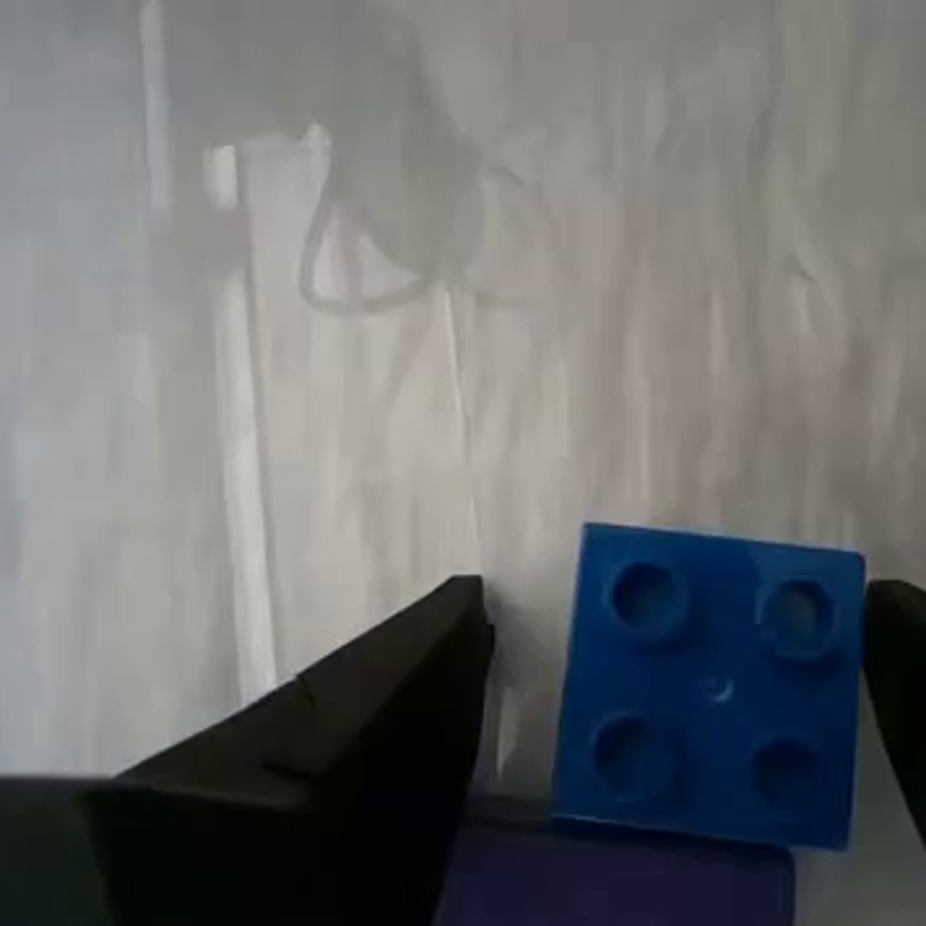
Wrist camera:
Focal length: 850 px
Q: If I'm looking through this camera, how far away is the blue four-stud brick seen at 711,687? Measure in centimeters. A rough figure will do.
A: 9 centimeters
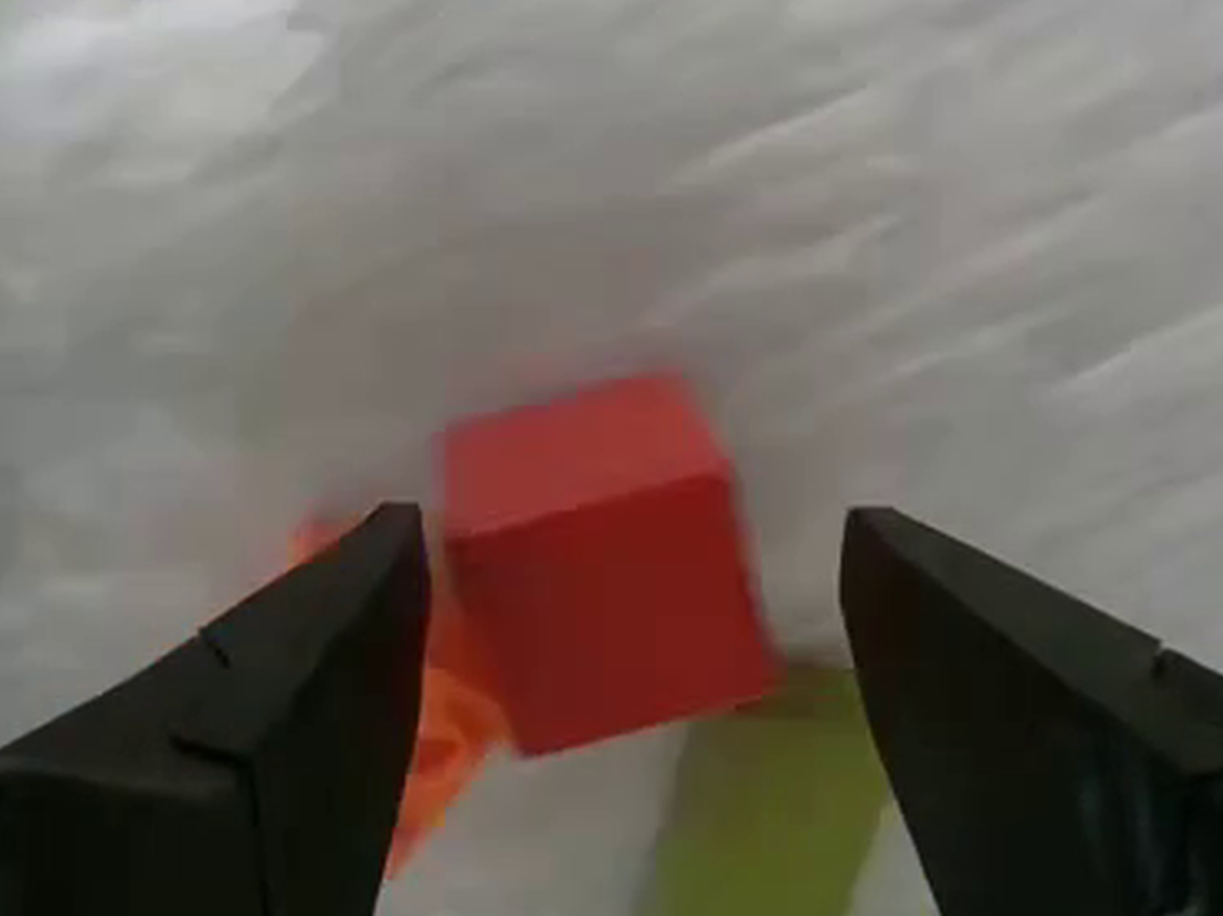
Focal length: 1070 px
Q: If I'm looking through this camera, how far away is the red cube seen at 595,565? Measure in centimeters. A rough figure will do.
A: 11 centimeters
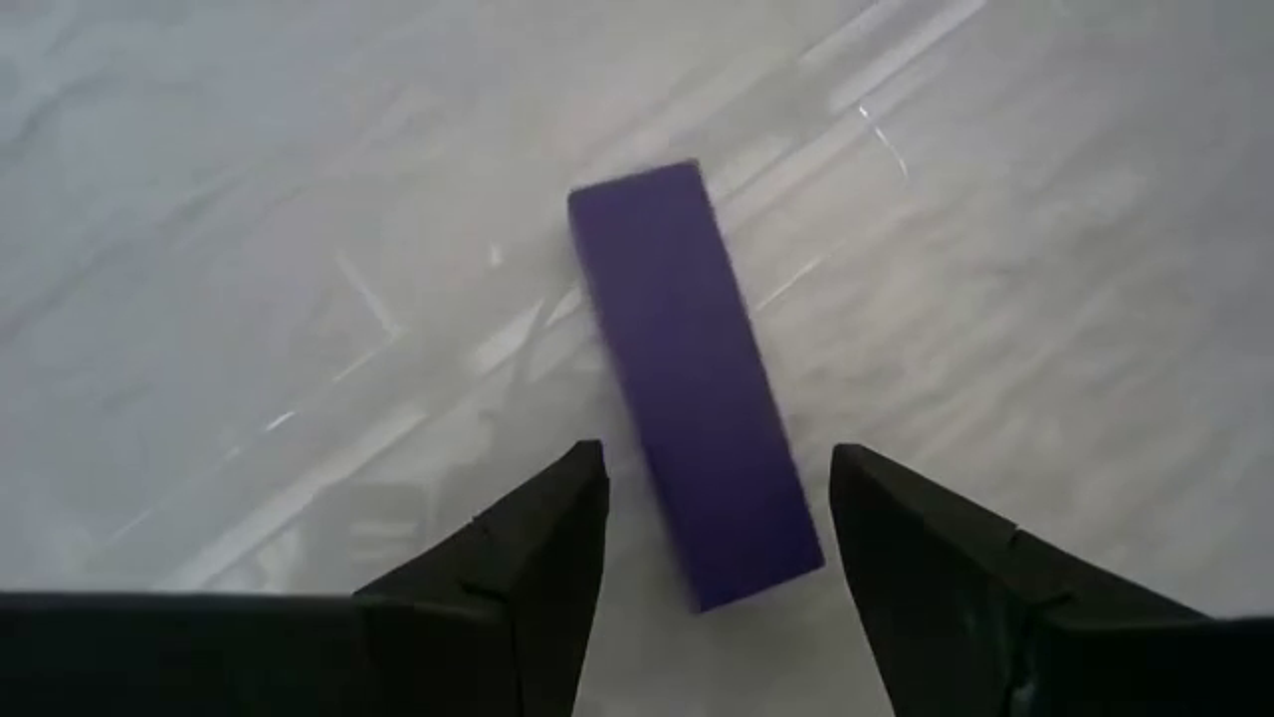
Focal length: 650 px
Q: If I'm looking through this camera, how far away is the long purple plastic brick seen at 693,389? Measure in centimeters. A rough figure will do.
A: 11 centimeters
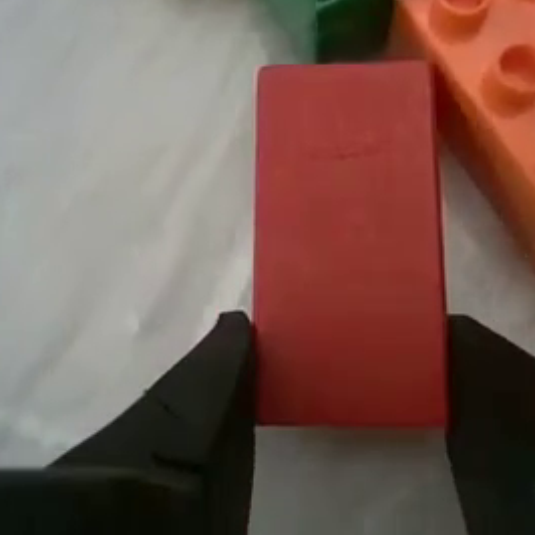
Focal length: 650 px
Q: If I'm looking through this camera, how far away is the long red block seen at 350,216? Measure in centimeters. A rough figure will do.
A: 10 centimeters
